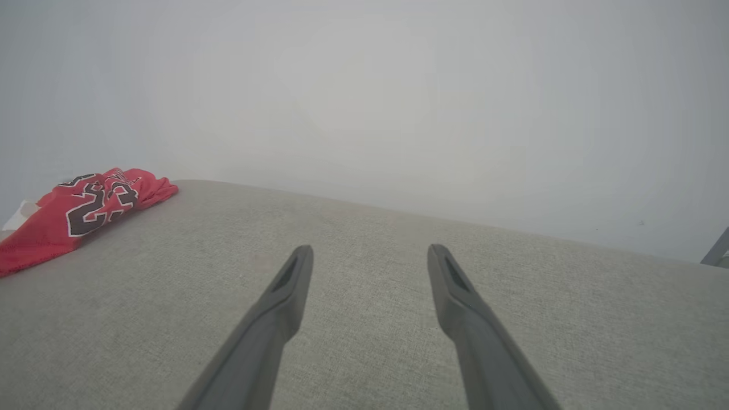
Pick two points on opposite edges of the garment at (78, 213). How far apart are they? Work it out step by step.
Physical span ≈ 7.6 cm
Endpoints: (62, 183), (89, 233)
Span in pixels = √((89 − 62)² + (233 − 183)²) = 57 px
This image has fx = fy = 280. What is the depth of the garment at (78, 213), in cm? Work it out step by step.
Depth = focal length × physical span / span in pixels = 280 × 7.6 / 57 = 37.3 cm
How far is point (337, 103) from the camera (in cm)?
48.8
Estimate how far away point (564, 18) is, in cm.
32.7
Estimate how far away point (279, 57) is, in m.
0.485
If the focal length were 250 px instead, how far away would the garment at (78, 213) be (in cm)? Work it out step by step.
Depth = focal length × physical span / span in pixels = 250 × 7.6 / 57 = 33.3 cm
